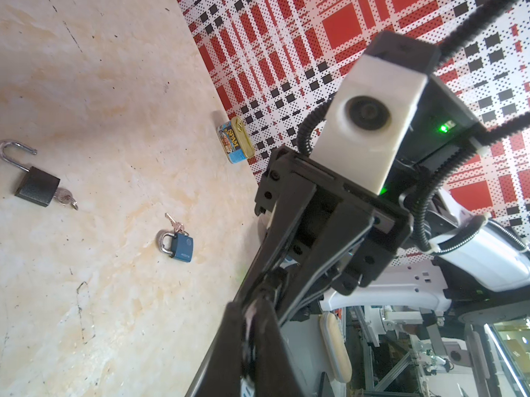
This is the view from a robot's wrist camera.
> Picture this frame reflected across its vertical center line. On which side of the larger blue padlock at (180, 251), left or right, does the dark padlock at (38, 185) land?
right
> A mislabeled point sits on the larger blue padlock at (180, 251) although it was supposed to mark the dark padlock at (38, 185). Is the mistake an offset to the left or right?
right
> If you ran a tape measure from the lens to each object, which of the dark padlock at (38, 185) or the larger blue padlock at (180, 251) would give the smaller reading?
the dark padlock
